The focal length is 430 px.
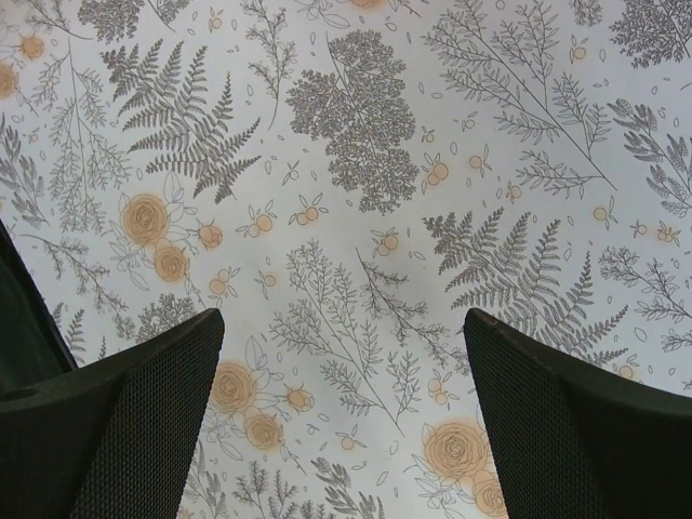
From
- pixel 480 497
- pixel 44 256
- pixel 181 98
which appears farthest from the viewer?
pixel 44 256

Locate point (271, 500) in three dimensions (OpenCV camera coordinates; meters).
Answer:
(-0.056, 0.179, 0.319)

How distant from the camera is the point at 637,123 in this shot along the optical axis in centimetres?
27.3

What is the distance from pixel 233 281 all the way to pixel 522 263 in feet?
0.682

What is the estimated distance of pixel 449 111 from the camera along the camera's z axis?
0.292 m

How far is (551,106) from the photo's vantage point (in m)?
0.282

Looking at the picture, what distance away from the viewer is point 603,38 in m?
0.275

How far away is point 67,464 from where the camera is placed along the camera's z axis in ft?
0.222

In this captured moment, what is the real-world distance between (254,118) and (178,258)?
0.398 ft

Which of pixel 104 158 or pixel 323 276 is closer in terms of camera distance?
pixel 323 276

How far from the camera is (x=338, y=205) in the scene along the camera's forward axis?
1.004ft

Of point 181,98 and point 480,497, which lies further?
point 181,98

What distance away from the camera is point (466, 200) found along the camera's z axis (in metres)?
0.292

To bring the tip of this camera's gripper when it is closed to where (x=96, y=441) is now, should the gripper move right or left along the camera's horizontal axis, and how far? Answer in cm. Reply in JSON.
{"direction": "left", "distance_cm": 4.4}

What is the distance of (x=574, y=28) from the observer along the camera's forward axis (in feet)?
0.913

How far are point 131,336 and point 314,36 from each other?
0.882 ft

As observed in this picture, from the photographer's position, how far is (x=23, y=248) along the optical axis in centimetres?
34.9

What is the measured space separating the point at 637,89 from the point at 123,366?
0.328 metres

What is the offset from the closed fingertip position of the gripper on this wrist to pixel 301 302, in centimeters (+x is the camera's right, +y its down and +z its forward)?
(-3.2, 0.9, 16.3)

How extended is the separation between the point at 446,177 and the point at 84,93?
11.51 inches

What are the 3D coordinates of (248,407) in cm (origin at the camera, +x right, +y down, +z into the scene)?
(-7.4, 10.8, 32.0)

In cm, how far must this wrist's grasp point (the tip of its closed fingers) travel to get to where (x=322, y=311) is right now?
16.2

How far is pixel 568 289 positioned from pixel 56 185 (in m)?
0.398

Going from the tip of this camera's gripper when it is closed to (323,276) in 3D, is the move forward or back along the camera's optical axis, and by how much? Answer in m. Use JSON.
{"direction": "forward", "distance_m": 0.160}

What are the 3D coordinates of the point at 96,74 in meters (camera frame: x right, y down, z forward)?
(-0.199, -0.152, 0.335)

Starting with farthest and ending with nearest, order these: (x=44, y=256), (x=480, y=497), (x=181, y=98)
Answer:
(x=44, y=256) > (x=181, y=98) > (x=480, y=497)

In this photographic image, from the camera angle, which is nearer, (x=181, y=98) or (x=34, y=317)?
(x=181, y=98)
